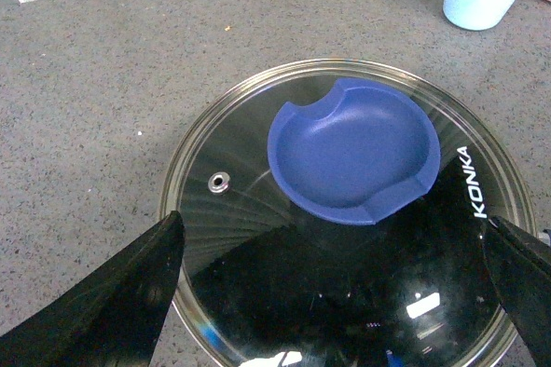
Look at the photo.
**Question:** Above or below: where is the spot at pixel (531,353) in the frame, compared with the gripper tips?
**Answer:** below

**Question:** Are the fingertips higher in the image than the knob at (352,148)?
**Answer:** no

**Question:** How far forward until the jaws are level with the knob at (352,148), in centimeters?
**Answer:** 4.1

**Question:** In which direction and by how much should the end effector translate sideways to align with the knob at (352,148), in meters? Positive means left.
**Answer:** -0.012

